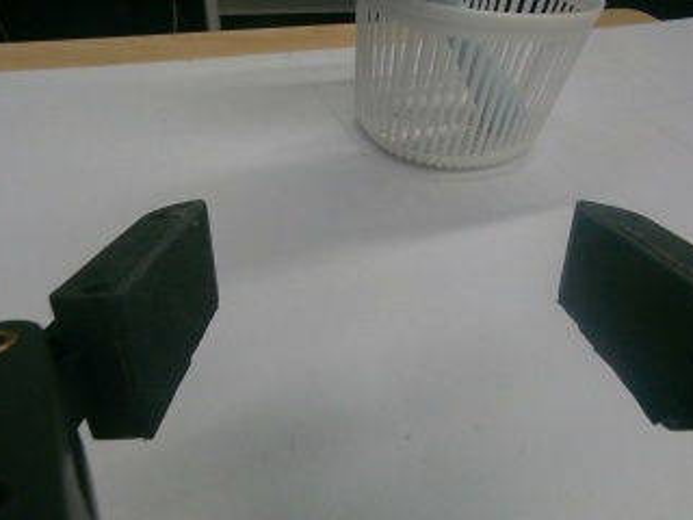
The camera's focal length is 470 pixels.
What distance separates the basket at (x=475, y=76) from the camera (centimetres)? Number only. 24.2
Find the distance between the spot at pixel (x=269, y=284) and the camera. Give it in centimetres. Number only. 21.5
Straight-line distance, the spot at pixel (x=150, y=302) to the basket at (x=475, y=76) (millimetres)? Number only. 218
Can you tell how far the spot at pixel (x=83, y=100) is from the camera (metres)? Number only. 0.306
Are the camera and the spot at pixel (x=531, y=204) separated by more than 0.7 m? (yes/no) no
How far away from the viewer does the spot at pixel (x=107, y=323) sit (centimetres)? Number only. 6.9
